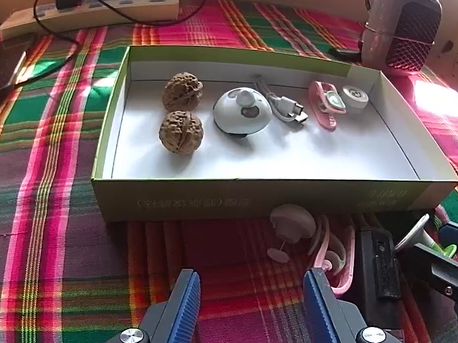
What is the depth value of the brown wrinkled walnut at (182, 128)?
(A) 9 cm (B) 18 cm
B
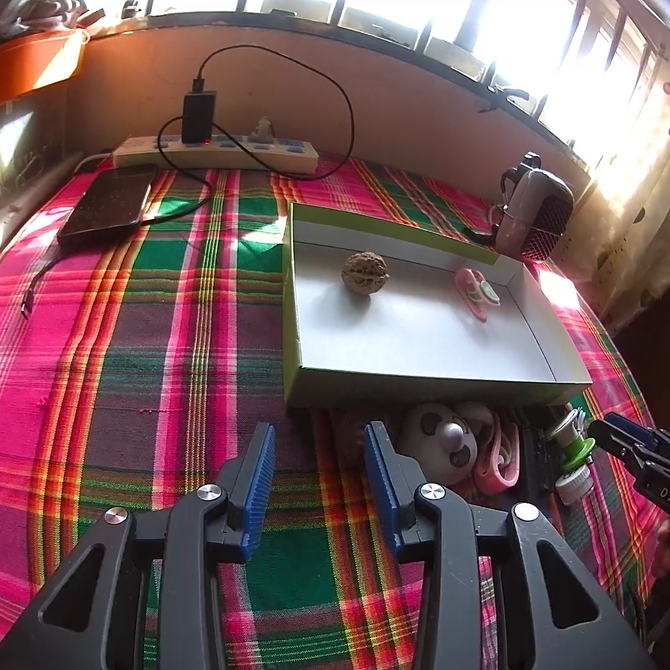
What is the depth value of the walnut at (365, 275)?
(A) 11 cm (B) 74 cm (C) 39 cm (D) 20 cm
D
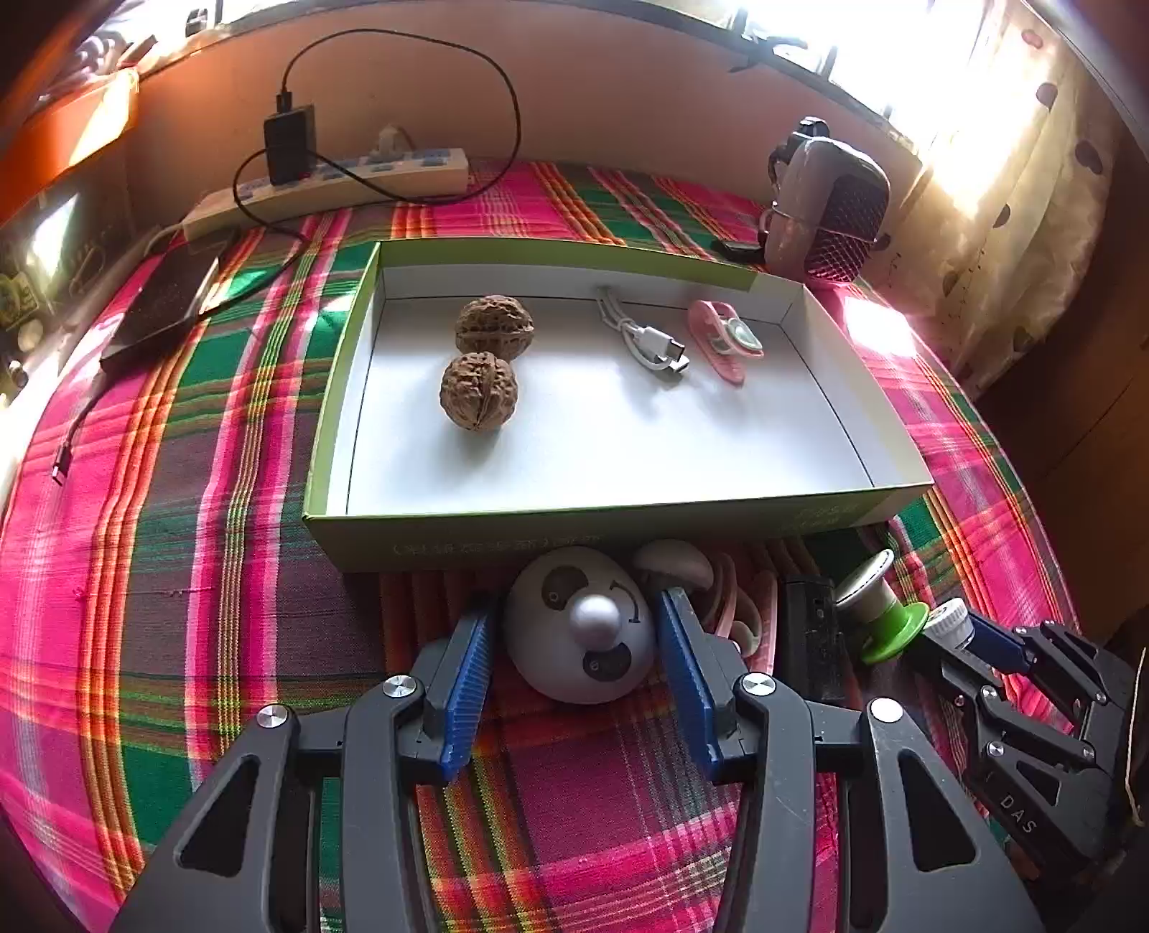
What is the depth value of the white round gadget at (576, 616)?
(A) 11 cm (B) 7 cm
A
